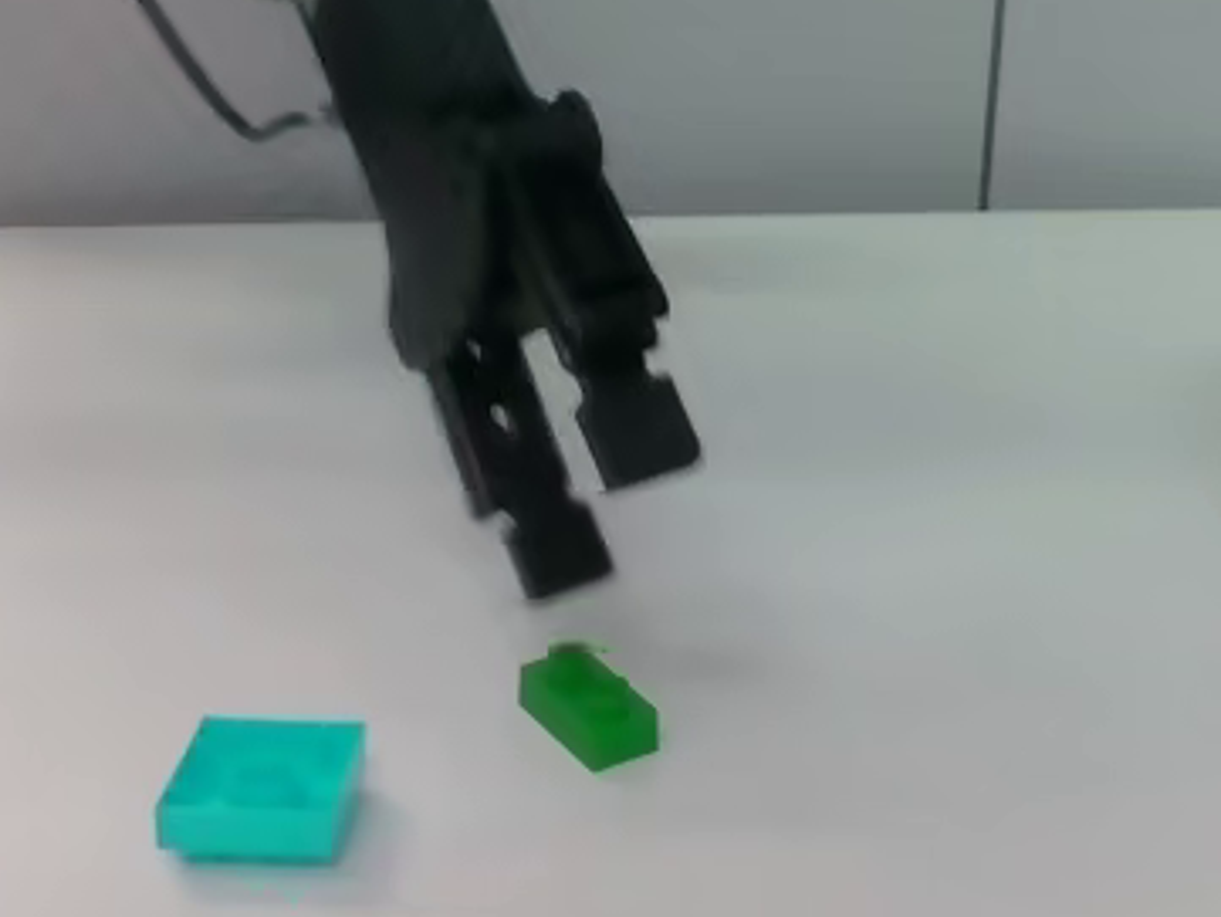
Is the green block at (590, 698) small enough across to fit a 0.009 metres opening? (Y/N)
N

Depth of the green block at (590, 698) from the viewer? I need it in meters. Digits only.
0.432

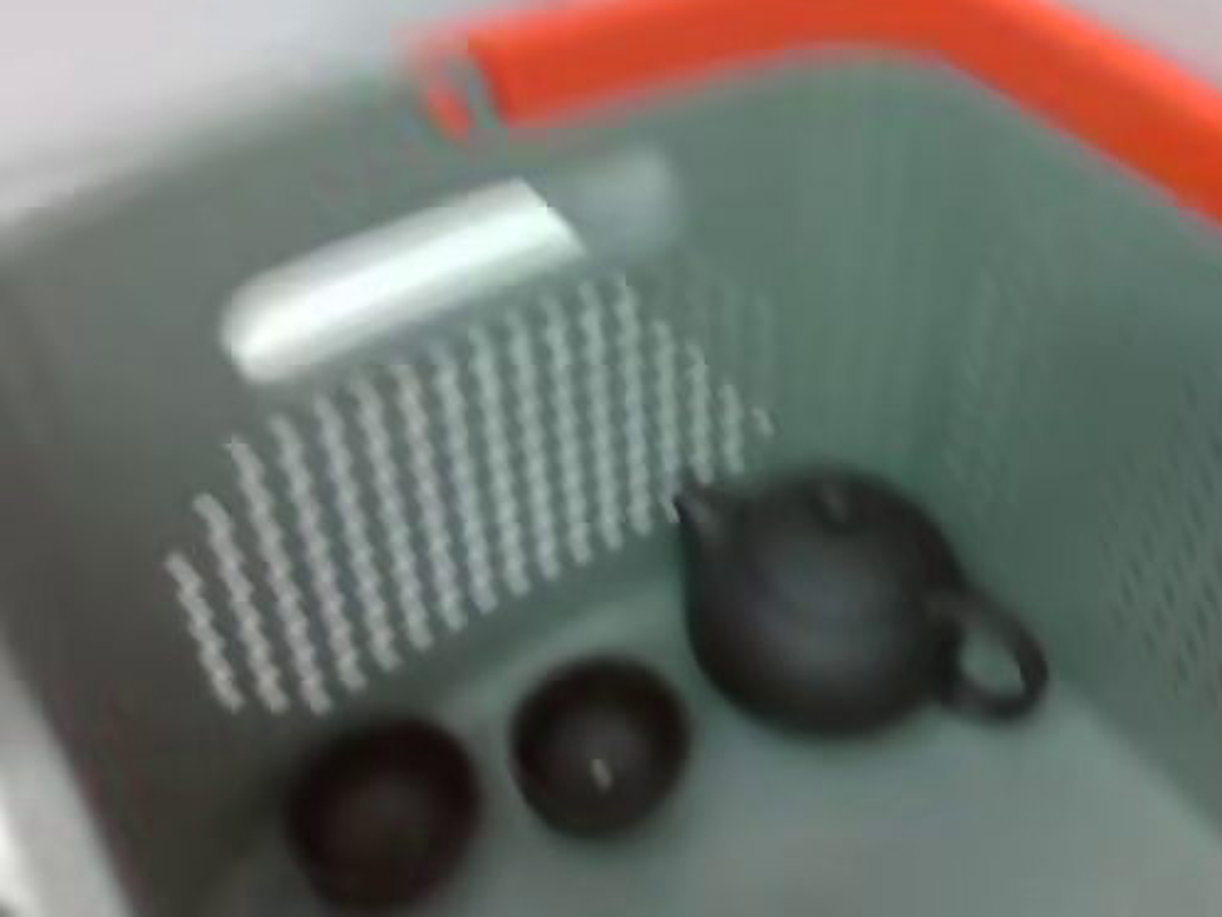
Is the black teapot at (836, 600) small enough across to fit a 0.05 metres opening? (Y/N)
N

Depth of the black teapot at (836, 600) from the viewer? I need it in meters. Digits only.
0.406

